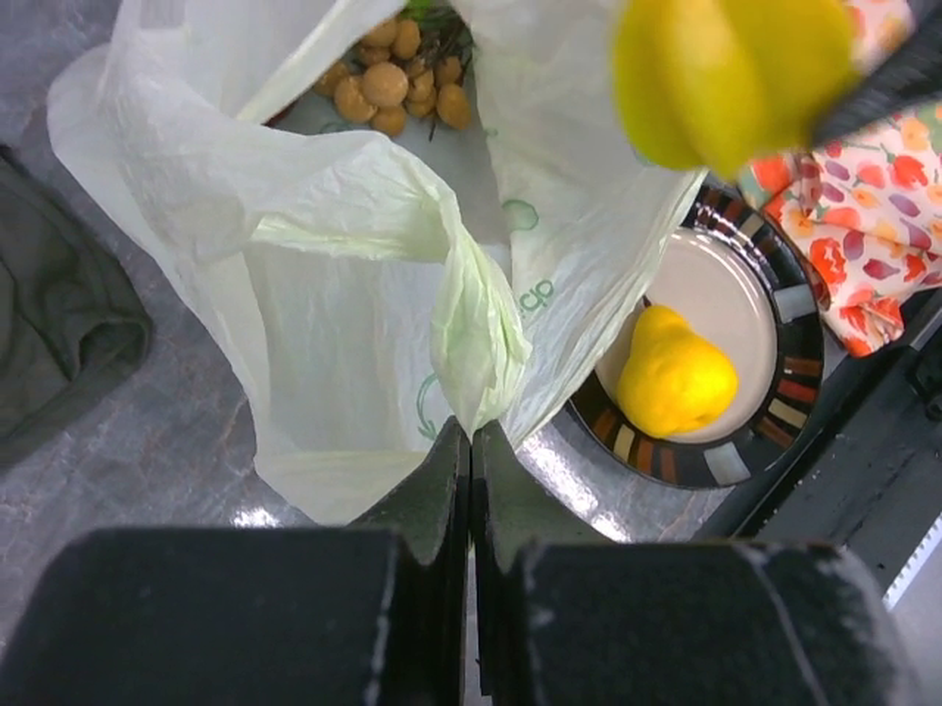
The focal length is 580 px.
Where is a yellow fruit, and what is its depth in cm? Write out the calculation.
Position in the image: (679, 381)
Edge pixels: (632, 348), (714, 420)
Size in pixels = √((714 − 632)² + (420 − 348)²) = 109 px
Actual size ≈ 6.8 cm
Depth = focal length × actual size / size in pixels = 580 × 6.8 / 109 = 36.2 cm
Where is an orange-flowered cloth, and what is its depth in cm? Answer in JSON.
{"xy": [858, 202], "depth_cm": 44.4}
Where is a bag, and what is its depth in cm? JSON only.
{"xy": [74, 319], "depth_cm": 31.2}
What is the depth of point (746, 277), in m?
0.44
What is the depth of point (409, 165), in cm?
13.7
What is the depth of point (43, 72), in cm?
34.4
